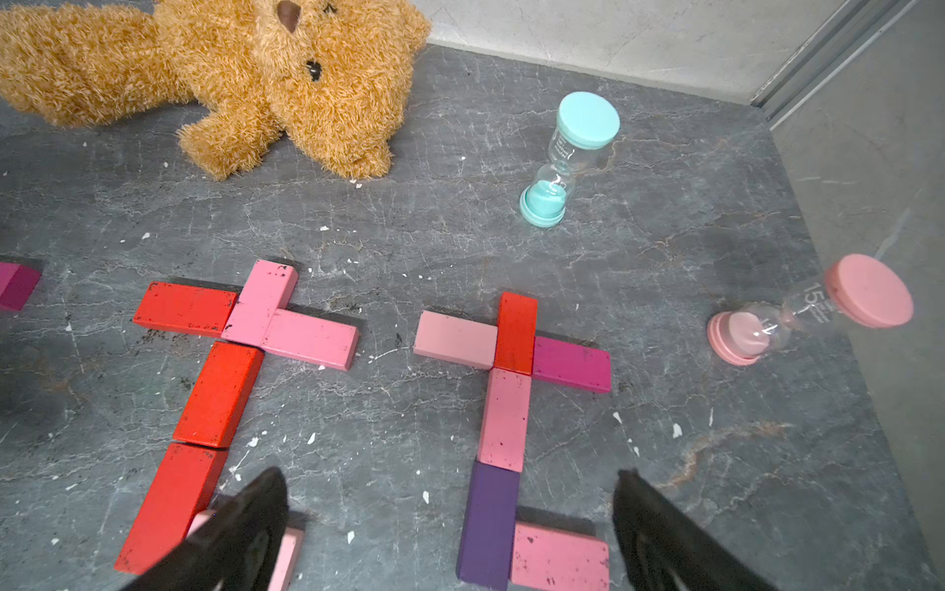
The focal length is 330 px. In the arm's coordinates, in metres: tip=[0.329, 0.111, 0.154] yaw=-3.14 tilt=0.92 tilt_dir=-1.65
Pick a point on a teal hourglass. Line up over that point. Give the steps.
Teal hourglass: pixel (563, 153)
Where the gripper would land: (433, 474)
Offset right in the image ~ 0.085 m
Offset up in the image ~ 0.200 m
Image right, in the arm's axes = (cos(yaw), sin(yaw)) = (cos(-3.14), sin(-3.14)) = (-1.000, -0.002)
Image up, in the arm's axes = (-sin(yaw), cos(yaw)) = (0.002, -1.000)
Move = offset right * image right + offset up * image up = 0.085 * (-1.000, -0.002) + 0.200 * (0.002, -1.000) = (-0.085, -0.200) m
Goal = tip + move = (0.329, 0.111) + (-0.085, -0.200) = (0.244, -0.089) m
Length of the move = sqrt((-0.085)**2 + (-0.200)**2) = 0.217 m
Lined up to begin with (within 0.02 m)? 0.217 >= 0.02, so no
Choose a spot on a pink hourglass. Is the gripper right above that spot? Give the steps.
Pink hourglass: pixel (796, 313)
Where the gripper would land: (433, 474)
Offset right in the image ~ 0.241 m
Offset up in the image ~ 0.094 m
Image right, in the arm's axes = (cos(yaw), sin(yaw)) = (cos(-3.14), sin(-3.14)) = (-1.000, -0.002)
Image up, in the arm's axes = (-sin(yaw), cos(yaw)) = (0.002, -1.000)
Move = offset right * image right + offset up * image up = 0.241 * (-1.000, -0.002) + 0.094 * (0.002, -1.000) = (-0.241, -0.094) m
Goal = tip + move = (0.329, 0.111) + (-0.241, -0.094) = (0.088, 0.017) m
Length of the move = sqrt((-0.241)**2 + (-0.094)**2) = 0.259 m
Lined up (within 0.02 m)? 0.259 >= 0.02, so no
